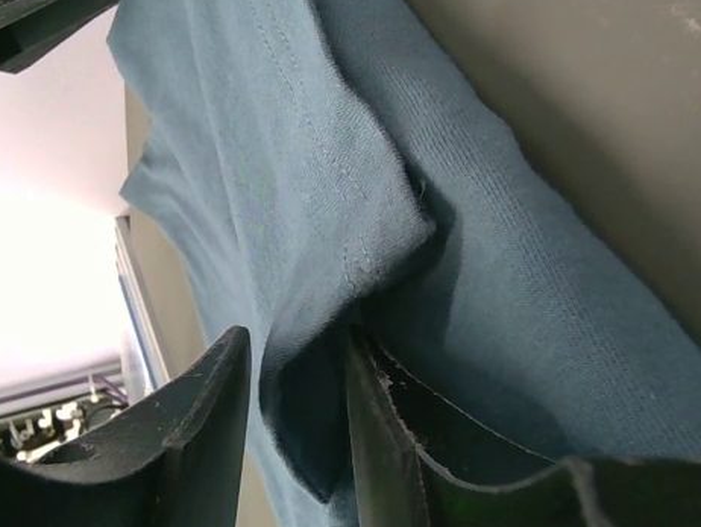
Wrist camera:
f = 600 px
> Estimate how far from the lens pixel (40, 251) is.
A) 60.8 cm B) 104.8 cm C) 35.2 cm D) 180.9 cm
A)
> What's the z-distance of pixel (688, 416) from the camera?
A) 14.9 cm B) 7.5 cm
B)
> distance from camera to pixel (463, 172)?
A) 2.4 cm B) 9.4 cm C) 3.8 cm D) 6.0 cm
B)
> Need depth of pixel (279, 183) from the camera.
A) 55.7 cm B) 28.2 cm C) 14.3 cm
C)
> From the camera, how far is pixel (194, 497)?
A) 15.1 cm B) 7.4 cm C) 3.6 cm
B)
> Under 30 cm from the camera, pixel (84, 306)?
A) Yes B) No
B)
> How far from the camera would you say pixel (381, 11) is?
A) 11.1 cm B) 22.3 cm C) 5.5 cm D) 44.9 cm
A)
